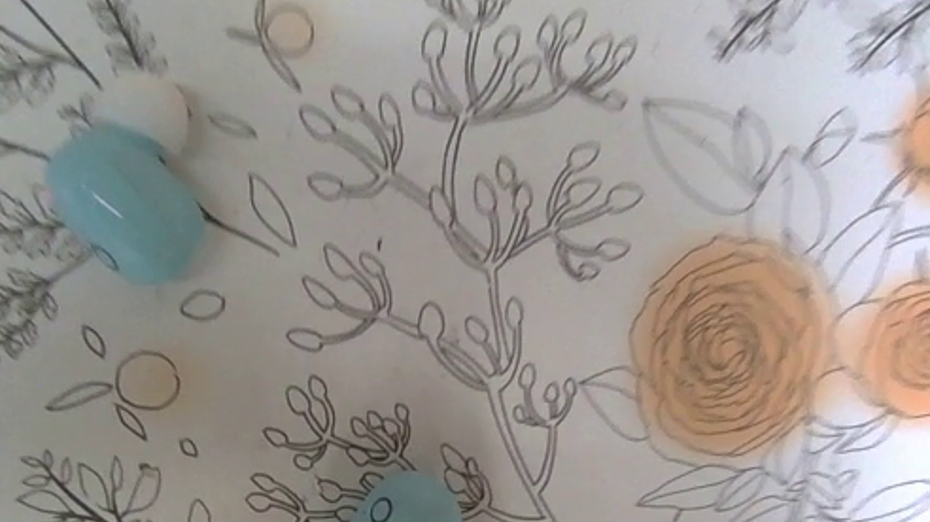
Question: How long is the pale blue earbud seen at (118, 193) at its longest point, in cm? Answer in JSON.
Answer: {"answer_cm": 2.7}

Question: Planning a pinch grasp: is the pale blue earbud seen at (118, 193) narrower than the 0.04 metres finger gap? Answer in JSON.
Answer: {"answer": true}

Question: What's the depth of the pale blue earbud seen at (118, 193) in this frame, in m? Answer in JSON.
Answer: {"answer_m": 0.093}

